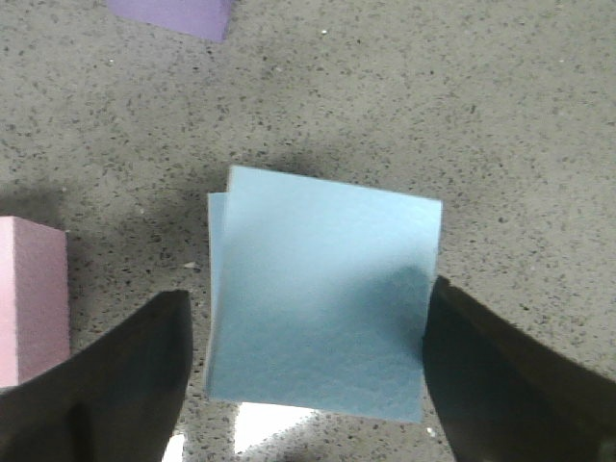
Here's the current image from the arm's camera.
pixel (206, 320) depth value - 9.2 in.
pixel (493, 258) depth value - 10.4 in.
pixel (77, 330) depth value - 8.8 in.
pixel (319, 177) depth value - 10.0 in.
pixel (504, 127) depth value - 10.9 in.
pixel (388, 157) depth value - 10.4 in.
